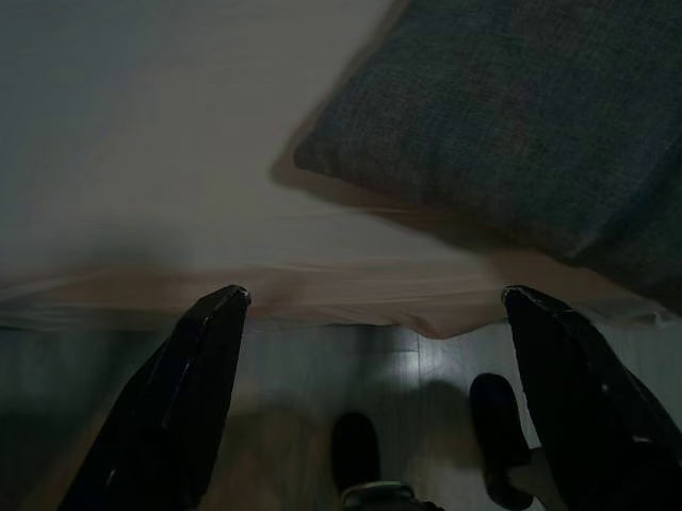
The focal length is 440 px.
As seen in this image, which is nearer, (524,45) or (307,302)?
(524,45)

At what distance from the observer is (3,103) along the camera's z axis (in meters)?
0.265

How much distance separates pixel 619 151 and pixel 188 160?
221mm

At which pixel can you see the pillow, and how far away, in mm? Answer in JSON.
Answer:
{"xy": [510, 127], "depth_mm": 172}

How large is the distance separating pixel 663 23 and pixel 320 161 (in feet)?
0.494

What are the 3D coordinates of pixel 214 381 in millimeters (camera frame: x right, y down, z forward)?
(-26, 25, 86)

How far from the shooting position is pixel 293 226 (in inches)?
10.02

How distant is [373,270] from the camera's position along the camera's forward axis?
0.864 feet

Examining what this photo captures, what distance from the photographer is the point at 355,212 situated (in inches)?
9.89

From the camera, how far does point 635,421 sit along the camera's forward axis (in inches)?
2.60

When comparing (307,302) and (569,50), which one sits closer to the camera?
(569,50)

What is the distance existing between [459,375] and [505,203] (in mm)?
738

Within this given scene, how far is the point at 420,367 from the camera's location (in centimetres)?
85.6

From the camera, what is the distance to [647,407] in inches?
2.64

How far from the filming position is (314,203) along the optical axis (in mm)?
253

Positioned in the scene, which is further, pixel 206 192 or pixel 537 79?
pixel 206 192

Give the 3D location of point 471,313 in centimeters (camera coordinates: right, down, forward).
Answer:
(10.2, 4.8, 34.6)

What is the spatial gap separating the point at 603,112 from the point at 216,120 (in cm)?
20.5
